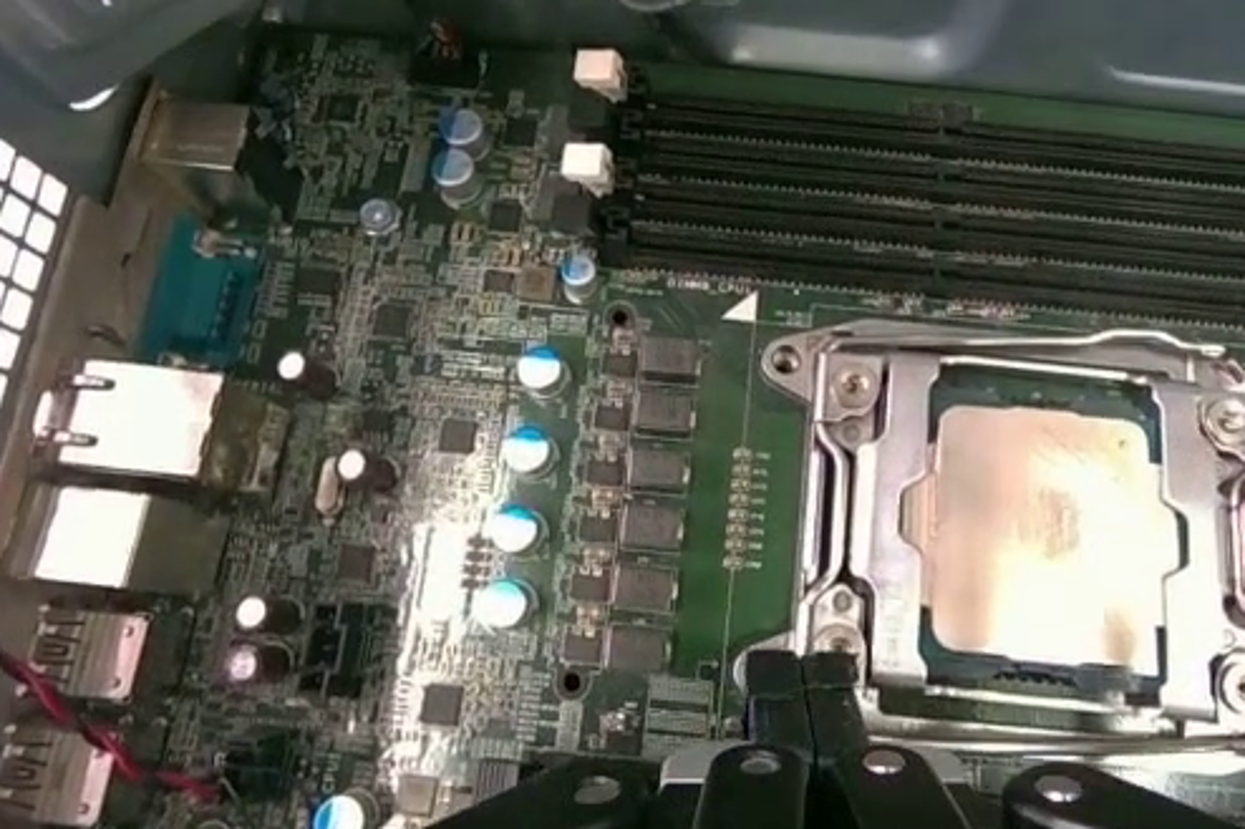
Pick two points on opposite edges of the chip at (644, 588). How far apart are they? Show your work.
Physical size: about 1.1 cm
Edges: (613, 588), (676, 588)
Size in the image = 676 - 613 = 63 px
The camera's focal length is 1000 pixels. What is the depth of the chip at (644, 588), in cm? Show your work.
Distance from the camera = focal length * physical size / size in the image = 1000 * 1.1 / 63 = 17.5 cm
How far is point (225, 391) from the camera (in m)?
0.157
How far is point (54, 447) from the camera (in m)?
0.151
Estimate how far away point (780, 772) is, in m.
0.110
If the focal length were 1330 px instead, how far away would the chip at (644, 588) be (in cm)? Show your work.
Distance from the camera = focal length * physical size / size in the image = 1330 * 1.1 / 63 = 23.2 cm
